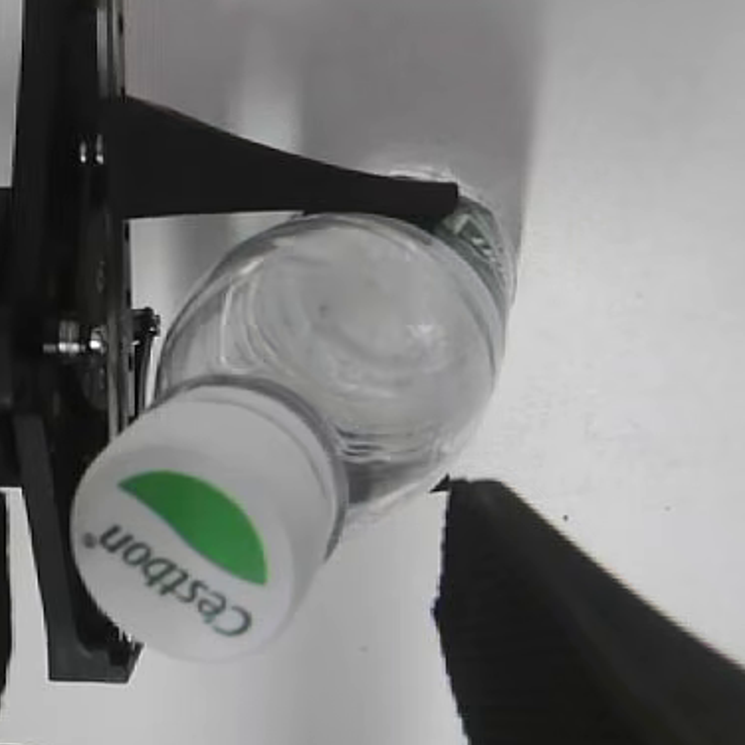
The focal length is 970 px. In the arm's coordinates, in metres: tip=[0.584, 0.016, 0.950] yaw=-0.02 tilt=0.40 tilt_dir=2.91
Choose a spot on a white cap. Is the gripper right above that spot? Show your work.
White cap: pixel (207, 512)
Spot straight below the gripper: (227, 556)
Gap right in the picture ≈ -0.002 m
Gap up in the picture ≈ 0.008 m
Picture right, in the arm's axes = (cos(yaw), sin(yaw)) = (cos(-0.02), sin(-0.02)) = (1.000, -0.020)
Picture up, in the arm's axes = (-sin(yaw), cos(yaw)) = (0.020, 1.000)
Move = gap right * picture right + gap up * picture up = -0.002 * (1.000, -0.020) + 0.008 * (0.020, 1.000) = (-0.002, 0.008) m
New position = tip + move = (0.584, 0.016) + (-0.002, 0.008) = (0.582, 0.024) m
Length of the move = sqrt((-0.002)^2 + 0.008^2) = 0.008 m
Lined up (within 0.02 m)? 0.008 < 0.02, so yes
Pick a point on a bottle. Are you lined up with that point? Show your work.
Bottle: pixel (331, 359)
Spot straight below the gripper: (227, 556)
Gap right in the picture ≈ -0.001 m
Gap up in the picture ≈ 0.010 m
Picture right, in the arm's axes = (cos(yaw), sin(yaw)) = (cos(-0.02), sin(-0.02)) = (1.000, -0.020)
Picture up, in the arm's axes = (-sin(yaw), cos(yaw)) = (0.020, 1.000)
Move = gap right * picture right + gap up * picture up = -0.001 * (1.000, -0.020) + 0.010 * (0.020, 1.000) = (-0.001, 0.010) m
New position = tip + move = (0.584, 0.016) + (-0.001, 0.010) = (0.583, 0.026) m
Length of the move = sqrt((-0.001)^2 + 0.010^2) = 0.010 m
Lined up (within 0.02 m)? 0.010 < 0.02, so yes
